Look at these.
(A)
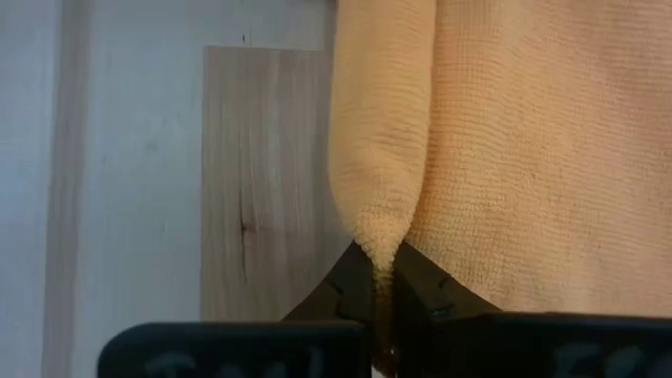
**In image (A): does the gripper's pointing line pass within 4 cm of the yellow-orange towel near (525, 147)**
no

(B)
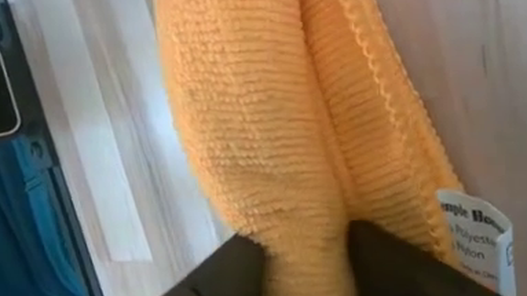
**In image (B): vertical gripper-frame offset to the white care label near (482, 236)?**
1.5 cm up

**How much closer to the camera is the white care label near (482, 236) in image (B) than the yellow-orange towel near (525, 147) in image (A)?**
3.0 cm

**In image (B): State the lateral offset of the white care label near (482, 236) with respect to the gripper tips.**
2.9 cm right

